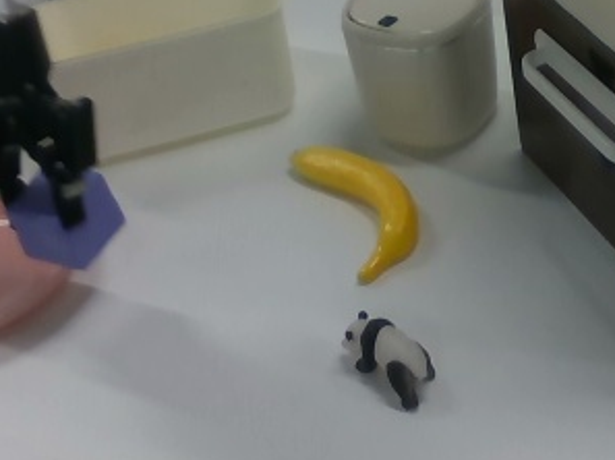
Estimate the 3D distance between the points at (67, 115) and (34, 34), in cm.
7.1
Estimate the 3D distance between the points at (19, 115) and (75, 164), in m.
0.060
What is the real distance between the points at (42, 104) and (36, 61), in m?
0.034
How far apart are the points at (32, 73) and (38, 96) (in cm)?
1.8
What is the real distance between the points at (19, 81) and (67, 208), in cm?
11.0
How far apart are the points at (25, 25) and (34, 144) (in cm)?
9.3
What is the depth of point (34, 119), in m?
0.980
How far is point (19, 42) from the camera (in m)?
0.964
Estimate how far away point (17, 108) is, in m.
0.984
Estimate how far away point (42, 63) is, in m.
0.982
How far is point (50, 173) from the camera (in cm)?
99.0
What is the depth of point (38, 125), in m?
0.982
